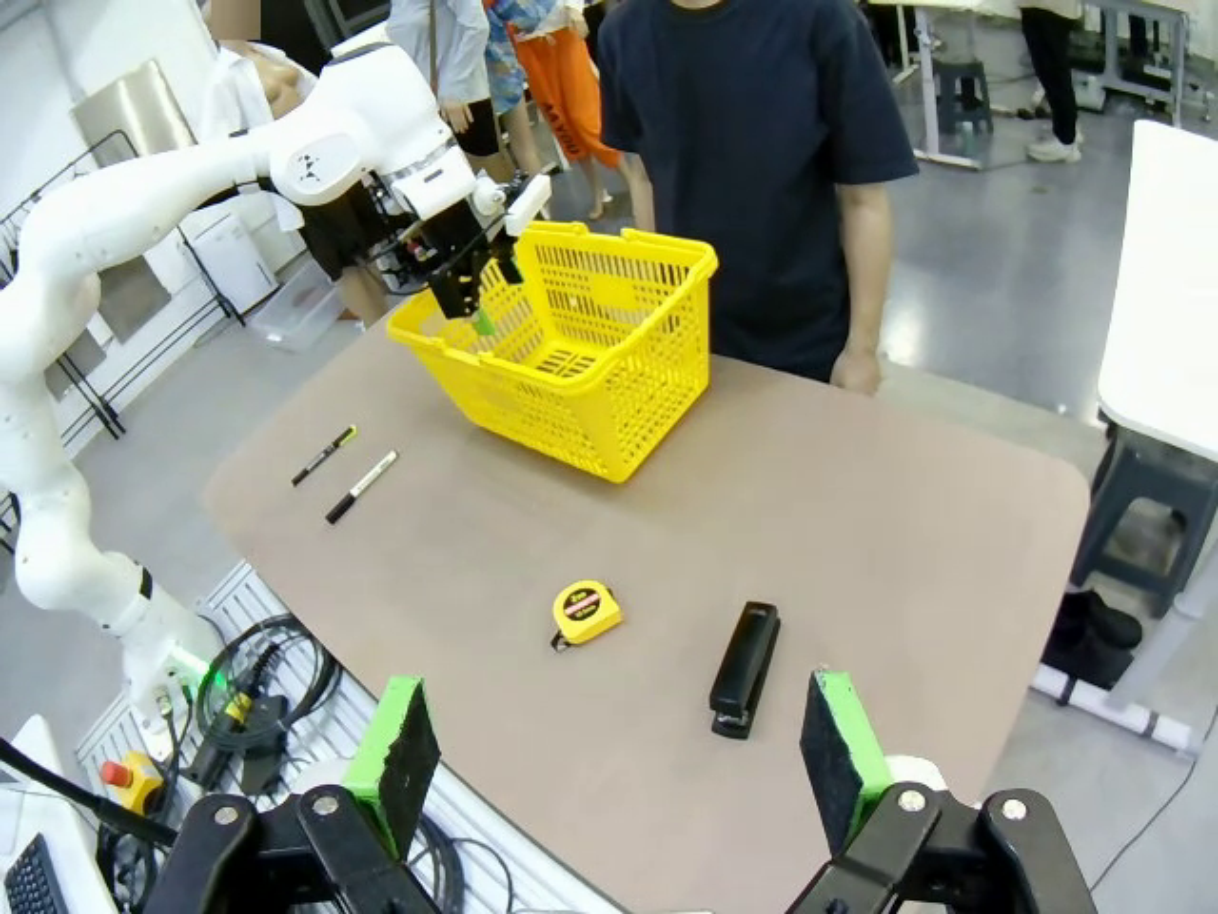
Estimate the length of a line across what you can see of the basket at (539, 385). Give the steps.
Real size ≈ 27.6 cm
Edge pixels: (512, 438), (596, 234)
Size in pixels = √((596 − 512)² + (438 − 234)²) = 221 px
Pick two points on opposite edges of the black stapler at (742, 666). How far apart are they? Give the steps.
Real size ≈ 12.0 cm
Edge pixels: (723, 736), (760, 604)
Size in pixels = √((760 − 723)² + (736 − 604)²) = 137 px
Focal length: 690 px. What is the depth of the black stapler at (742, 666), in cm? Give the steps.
Depth = focal length × real size ÷ size in pixels = 690 × 12.0 ÷ 137 = 60.4 cm
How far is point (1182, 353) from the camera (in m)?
0.687
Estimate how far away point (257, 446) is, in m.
1.083
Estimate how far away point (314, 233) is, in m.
2.236
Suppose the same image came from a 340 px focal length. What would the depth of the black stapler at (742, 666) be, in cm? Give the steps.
Depth = focal length × real size ÷ size in pixels = 340 × 12.0 ÷ 137 = 29.8 cm
